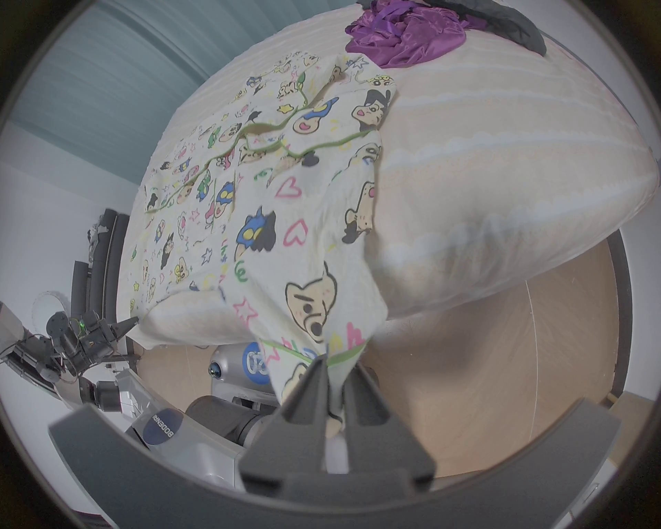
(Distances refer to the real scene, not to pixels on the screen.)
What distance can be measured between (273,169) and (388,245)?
0.442ft

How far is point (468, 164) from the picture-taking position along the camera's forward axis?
0.361ft

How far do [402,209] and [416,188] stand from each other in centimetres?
2.2

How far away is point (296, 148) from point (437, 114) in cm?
14.6

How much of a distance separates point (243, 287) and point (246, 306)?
15 millimetres

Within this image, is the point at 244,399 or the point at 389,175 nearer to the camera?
the point at 389,175

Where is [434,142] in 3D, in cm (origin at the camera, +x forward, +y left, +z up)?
(12.3, -9.2, 10.7)

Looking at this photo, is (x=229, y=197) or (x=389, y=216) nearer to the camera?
(x=389, y=216)

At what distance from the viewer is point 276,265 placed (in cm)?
12.5

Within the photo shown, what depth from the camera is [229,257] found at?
0.164 meters

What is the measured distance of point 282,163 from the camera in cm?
16.0

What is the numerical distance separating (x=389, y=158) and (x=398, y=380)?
0.576 meters

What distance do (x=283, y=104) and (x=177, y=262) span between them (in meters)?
0.284

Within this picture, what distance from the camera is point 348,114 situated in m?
0.139

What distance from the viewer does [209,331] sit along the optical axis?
21.0cm

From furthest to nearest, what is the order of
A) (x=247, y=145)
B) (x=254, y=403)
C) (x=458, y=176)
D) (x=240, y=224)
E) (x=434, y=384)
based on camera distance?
1. (x=434, y=384)
2. (x=254, y=403)
3. (x=247, y=145)
4. (x=240, y=224)
5. (x=458, y=176)

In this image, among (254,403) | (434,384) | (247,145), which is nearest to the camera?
(247,145)

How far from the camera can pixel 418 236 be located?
0.387 feet

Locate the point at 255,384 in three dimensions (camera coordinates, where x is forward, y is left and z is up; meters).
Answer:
(0.319, 0.159, -0.255)

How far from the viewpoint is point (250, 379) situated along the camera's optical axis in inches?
12.76

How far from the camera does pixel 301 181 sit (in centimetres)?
14.2

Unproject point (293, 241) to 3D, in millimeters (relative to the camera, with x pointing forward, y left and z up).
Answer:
(124, 26, 16)

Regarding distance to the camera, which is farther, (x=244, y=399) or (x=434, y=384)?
(x=434, y=384)
